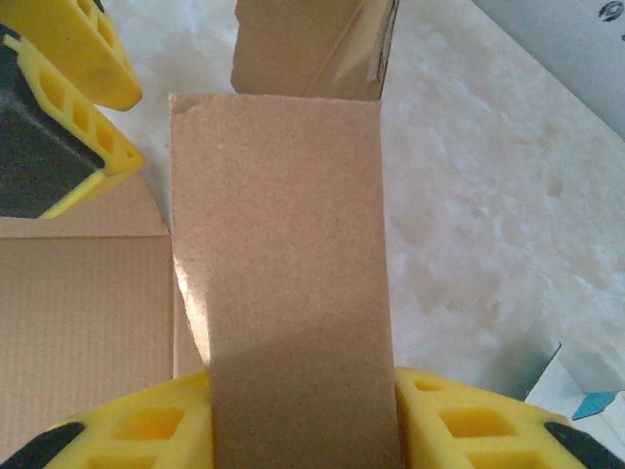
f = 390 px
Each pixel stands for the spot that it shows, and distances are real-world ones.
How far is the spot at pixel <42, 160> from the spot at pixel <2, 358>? 13.9 cm
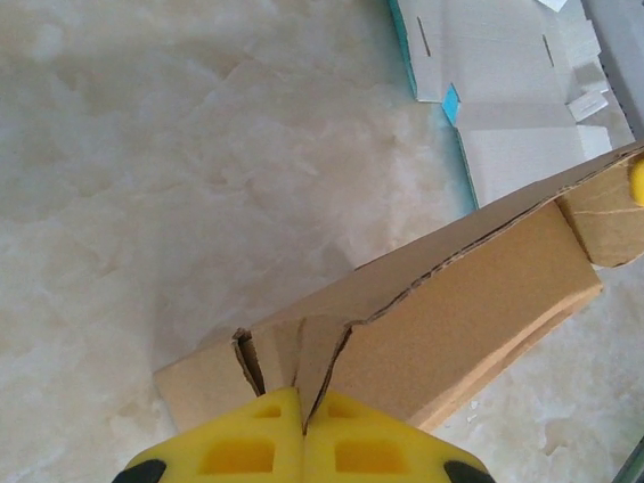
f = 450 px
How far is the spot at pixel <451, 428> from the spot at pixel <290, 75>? 28.8 cm
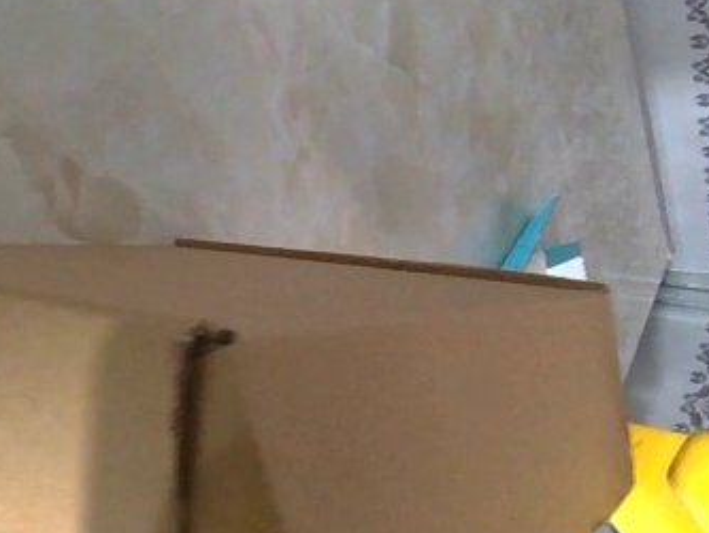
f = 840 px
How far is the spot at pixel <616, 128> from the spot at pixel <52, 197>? 53.1 cm
